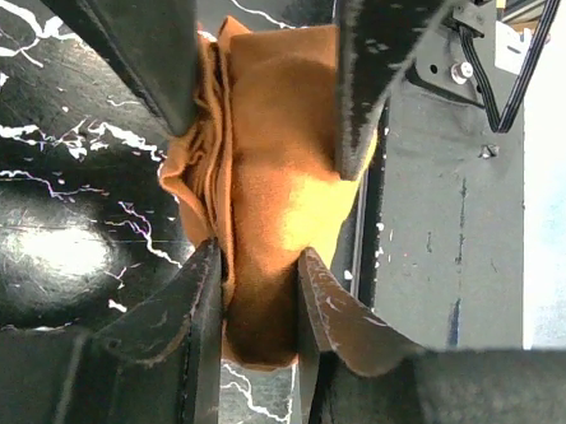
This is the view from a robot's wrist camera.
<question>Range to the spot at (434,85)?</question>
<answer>304 mm or so.</answer>
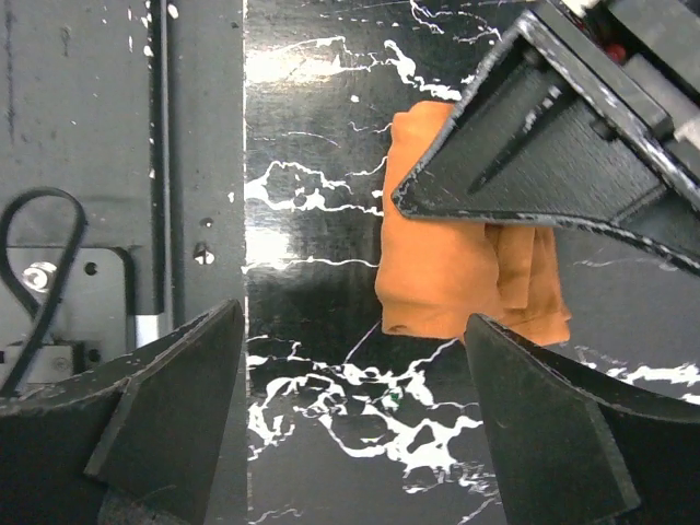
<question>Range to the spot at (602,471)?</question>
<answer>66 mm or so.</answer>
